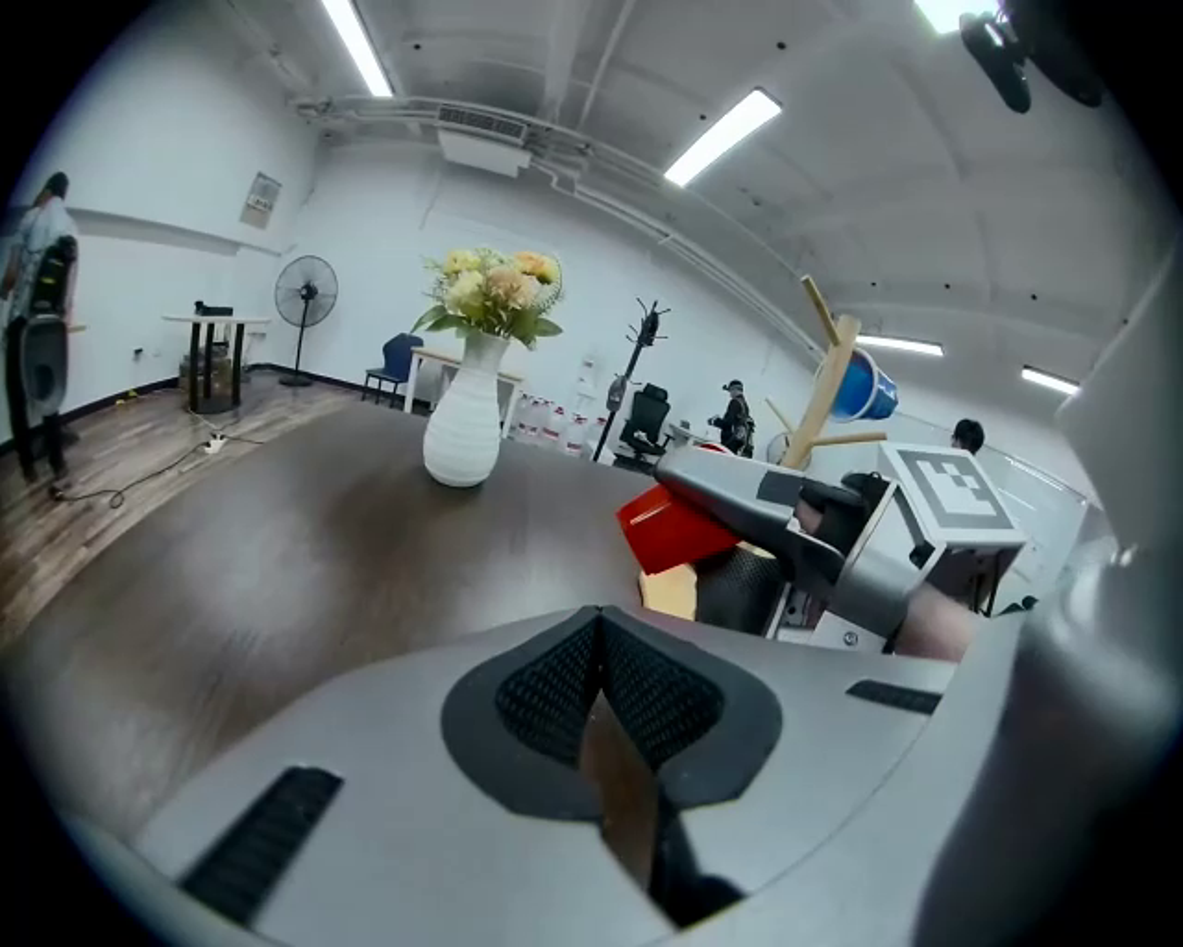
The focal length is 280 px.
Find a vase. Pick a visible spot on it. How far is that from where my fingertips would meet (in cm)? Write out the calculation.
Where the fingertips would meet: pixel (612, 598), depth ≈ 11.0 cm
Vase: pixel (463, 442), depth ≈ 32.1 cm
Forward = object depth - fingertip depth = 32.1 - 11.0 = 21.1 cm
Right of the fingertips ≈ -16.6 cm
Down from the fingertips ≈ -8.6 cm
Total distance = √(forward² + right² + down²) = √(21.1² + (-16.6)² + (-8.6)²) = 28.2 cm
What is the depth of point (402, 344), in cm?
225.2
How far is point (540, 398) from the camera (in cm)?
309.5
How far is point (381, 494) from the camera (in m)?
0.273
